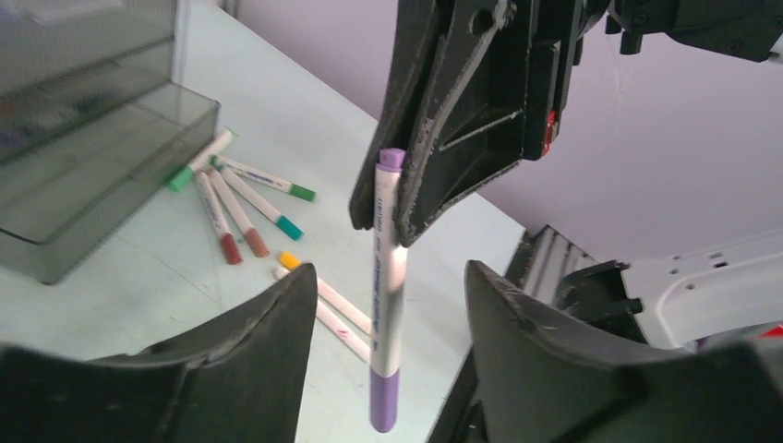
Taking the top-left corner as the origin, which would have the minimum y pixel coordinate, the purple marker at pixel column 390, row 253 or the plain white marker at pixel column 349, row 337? the purple marker
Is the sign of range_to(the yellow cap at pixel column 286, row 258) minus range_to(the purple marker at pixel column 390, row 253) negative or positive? positive
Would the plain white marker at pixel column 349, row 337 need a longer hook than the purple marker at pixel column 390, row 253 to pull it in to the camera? yes
